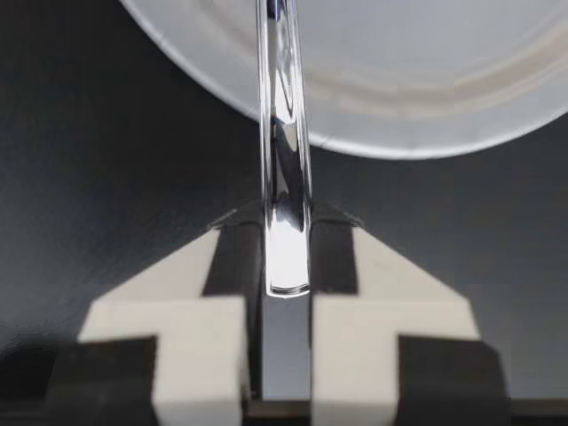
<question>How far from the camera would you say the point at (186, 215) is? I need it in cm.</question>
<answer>20.5</answer>
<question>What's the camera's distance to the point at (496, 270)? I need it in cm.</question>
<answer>23.3</answer>
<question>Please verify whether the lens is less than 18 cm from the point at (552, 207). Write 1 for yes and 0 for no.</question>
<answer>0</answer>
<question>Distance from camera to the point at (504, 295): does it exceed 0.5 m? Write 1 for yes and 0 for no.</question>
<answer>0</answer>
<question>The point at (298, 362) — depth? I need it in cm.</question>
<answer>22.2</answer>
